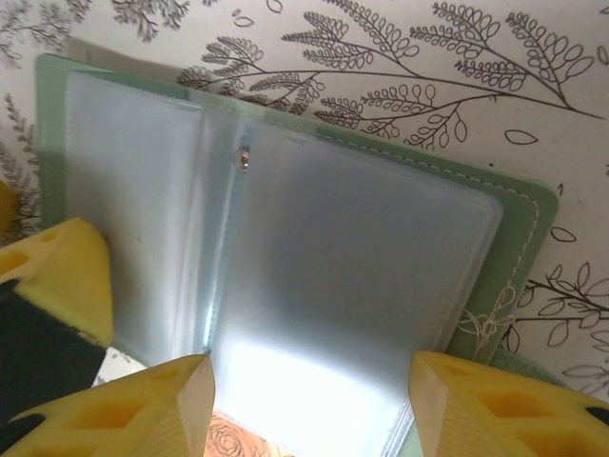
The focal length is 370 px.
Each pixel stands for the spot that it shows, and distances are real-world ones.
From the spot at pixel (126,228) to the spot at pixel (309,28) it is 8.6 centimeters.
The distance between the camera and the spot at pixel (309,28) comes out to 9.6 centimeters.
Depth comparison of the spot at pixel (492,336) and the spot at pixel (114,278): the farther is the spot at pixel (114,278).
